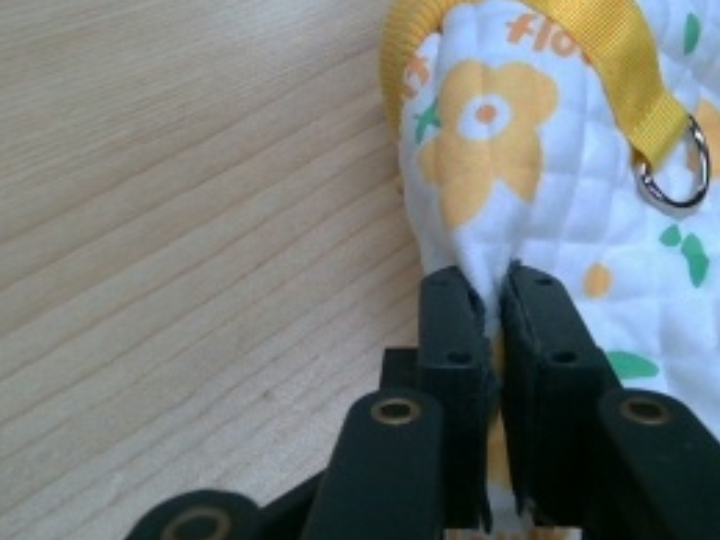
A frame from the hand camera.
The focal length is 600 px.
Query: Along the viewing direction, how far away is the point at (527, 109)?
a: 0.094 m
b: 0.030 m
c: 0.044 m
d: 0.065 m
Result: a: 0.094 m
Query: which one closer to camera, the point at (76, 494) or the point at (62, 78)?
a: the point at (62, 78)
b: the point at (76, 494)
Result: b: the point at (76, 494)
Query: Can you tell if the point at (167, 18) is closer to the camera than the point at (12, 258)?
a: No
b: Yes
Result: a: No
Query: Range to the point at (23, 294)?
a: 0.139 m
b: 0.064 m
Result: a: 0.139 m
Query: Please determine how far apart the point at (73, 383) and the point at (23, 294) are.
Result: 0.025 m
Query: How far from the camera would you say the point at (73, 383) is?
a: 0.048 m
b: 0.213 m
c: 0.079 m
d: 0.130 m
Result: d: 0.130 m
